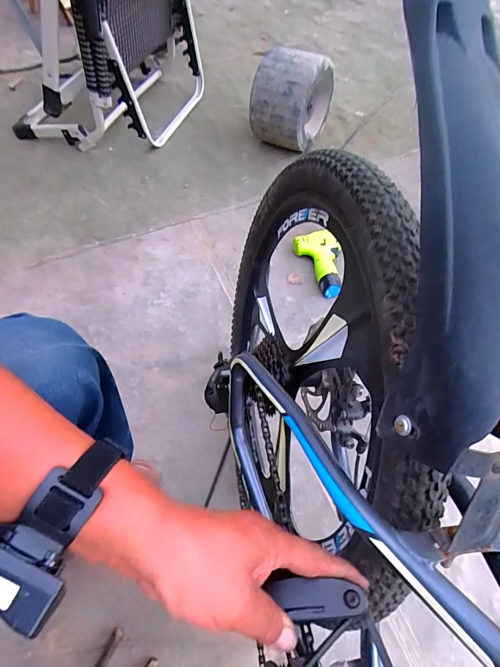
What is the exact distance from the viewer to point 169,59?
122.3cm

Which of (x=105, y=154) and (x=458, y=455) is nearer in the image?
(x=458, y=455)

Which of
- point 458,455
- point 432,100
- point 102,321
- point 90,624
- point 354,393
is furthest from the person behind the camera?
point 102,321

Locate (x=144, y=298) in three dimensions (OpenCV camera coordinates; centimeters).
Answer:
(-25.1, -8.4, 91.0)

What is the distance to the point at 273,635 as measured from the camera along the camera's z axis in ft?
0.809

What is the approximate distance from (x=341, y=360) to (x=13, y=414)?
0.280m

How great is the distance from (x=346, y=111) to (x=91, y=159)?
2.687 ft

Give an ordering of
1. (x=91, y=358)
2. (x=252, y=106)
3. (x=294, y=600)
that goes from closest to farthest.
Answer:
(x=294, y=600), (x=91, y=358), (x=252, y=106)

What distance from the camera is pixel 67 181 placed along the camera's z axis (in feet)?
3.714

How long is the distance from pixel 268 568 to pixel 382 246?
9.37 inches

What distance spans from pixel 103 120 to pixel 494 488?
131.1 centimetres

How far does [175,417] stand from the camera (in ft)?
2.485

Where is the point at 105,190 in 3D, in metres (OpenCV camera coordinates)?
(-0.428, -0.424, 1.126)

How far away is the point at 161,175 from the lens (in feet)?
3.474

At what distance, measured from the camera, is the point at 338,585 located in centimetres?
26.6

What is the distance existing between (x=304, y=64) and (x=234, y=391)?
82.1cm

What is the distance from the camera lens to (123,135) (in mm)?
1174

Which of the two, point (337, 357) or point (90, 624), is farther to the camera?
point (90, 624)

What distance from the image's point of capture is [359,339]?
0.346m

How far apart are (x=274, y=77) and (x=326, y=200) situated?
690 mm

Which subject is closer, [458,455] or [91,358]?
[458,455]

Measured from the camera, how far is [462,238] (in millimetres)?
197

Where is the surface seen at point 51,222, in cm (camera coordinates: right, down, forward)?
(-56.3, -31.5, 108.2)
